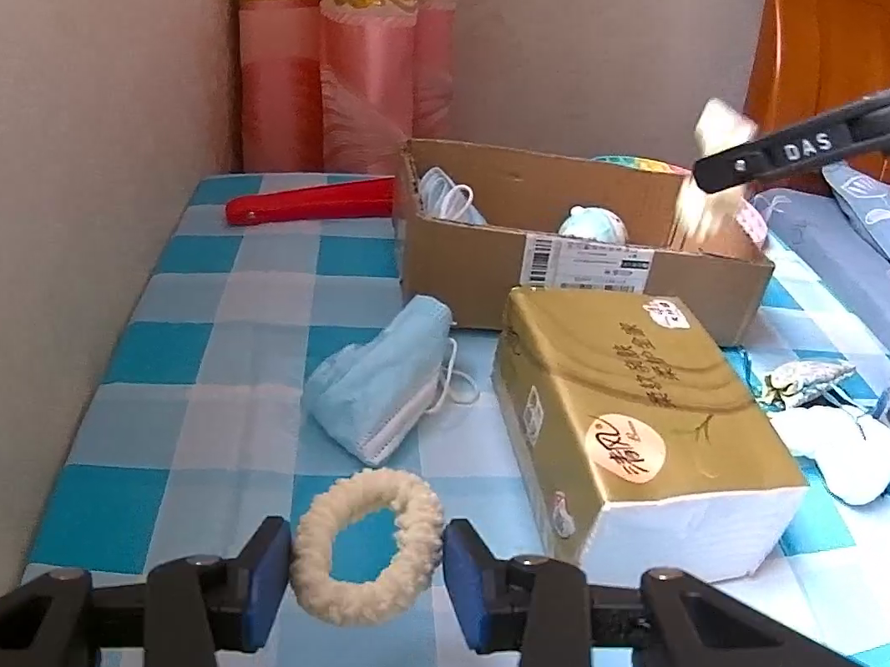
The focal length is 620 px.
### Does sliding the box at (x=577, y=242) across to the gold tissue pack bring it closer to the camera or take it farther from the camera?
closer

### The loose blue mask is fixed in place; which horizontal direction should the white pouch be shifted to reach it?
left

### The cream fluffy scrunchie: which way does the box at (x=577, y=242) have to move to get there, right or left?
left

